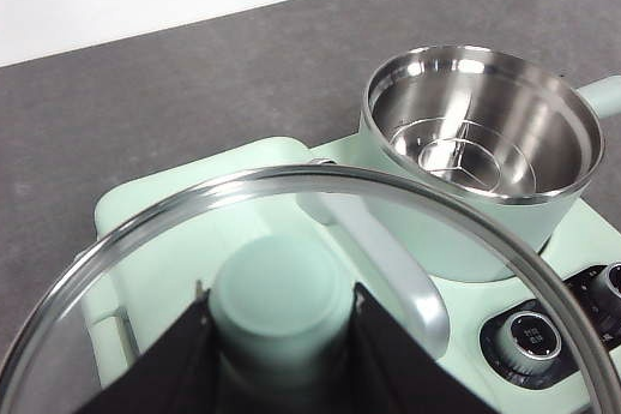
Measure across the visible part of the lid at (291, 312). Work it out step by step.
Physical size ≈ 14.9 cm
Edge pixels: (34, 312), (583, 312)
Size in pixels = 583 - 34 = 549 px
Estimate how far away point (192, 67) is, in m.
0.63
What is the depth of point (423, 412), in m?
0.07
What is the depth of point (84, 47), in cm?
65.0
